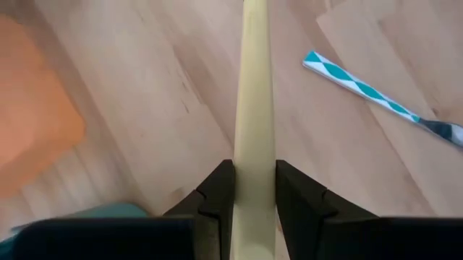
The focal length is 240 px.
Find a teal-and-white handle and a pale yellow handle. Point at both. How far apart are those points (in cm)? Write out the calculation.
Teal-and-white handle: at (317, 62), depth ≈ 22.3 cm
Pale yellow handle: at (255, 138), depth ≈ 10.0 cm
Difference in the image plane ≈ 9.9 cm
Depth difference = 22.3 - 10.0 = 12.3 cm
Distance = sqrt(difference in the image plane^2 + depth difference^2) = sqrt(9.9^2 + 12.3^2) = 15.8 cm
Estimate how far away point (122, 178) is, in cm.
26.5
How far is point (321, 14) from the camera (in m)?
0.230
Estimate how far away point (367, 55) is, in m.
0.225
